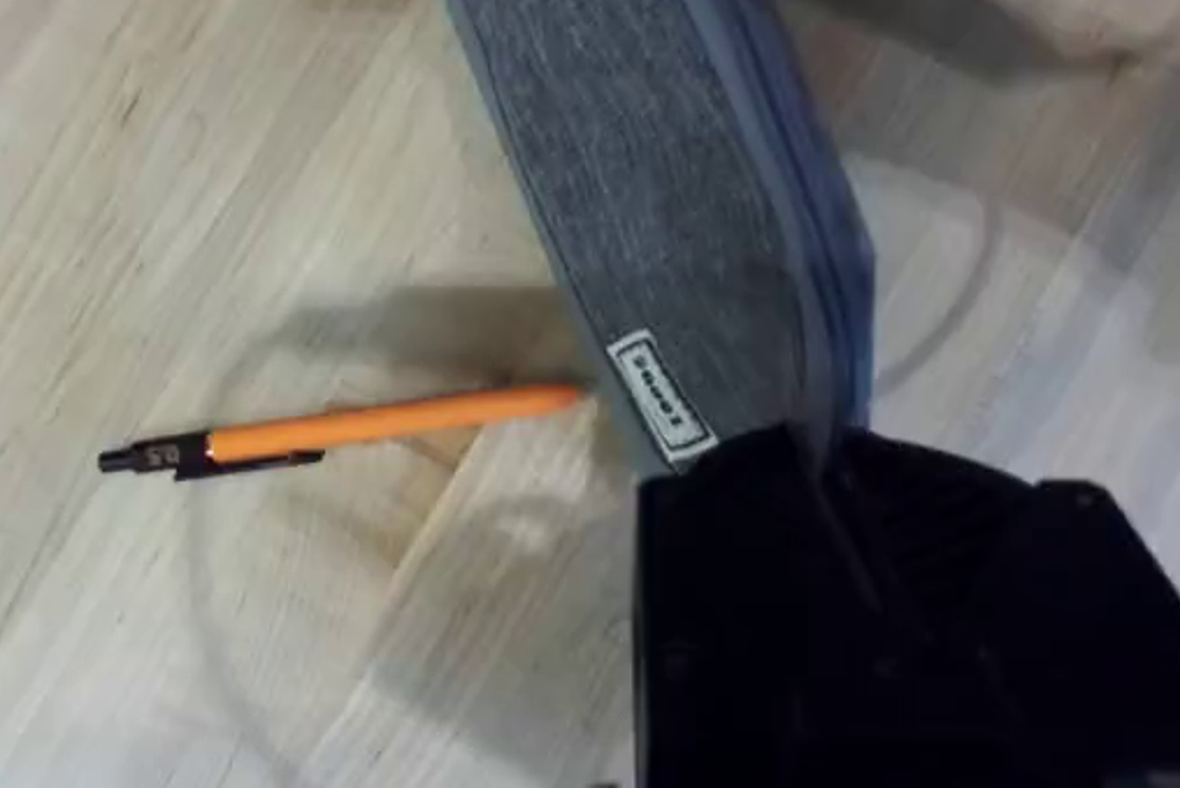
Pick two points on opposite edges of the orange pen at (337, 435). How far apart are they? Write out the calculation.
Real size ≈ 14.5 cm
Opposite edges: (101, 469), (575, 401)
Size in pixels = sqrt((575 - 101)^2 + (469 - 401)^2) = 479 px
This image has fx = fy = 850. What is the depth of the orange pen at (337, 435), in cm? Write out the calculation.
Depth = focal length * real size / size in pixels = 850 * 14.5 / 479 = 25.7 cm
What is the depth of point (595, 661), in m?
0.27
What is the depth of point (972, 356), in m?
0.28
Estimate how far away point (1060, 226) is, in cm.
28.8
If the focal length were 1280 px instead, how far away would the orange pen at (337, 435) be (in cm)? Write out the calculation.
Depth = focal length * real size / size in pixels = 1280 * 14.5 / 479 = 38.7 cm
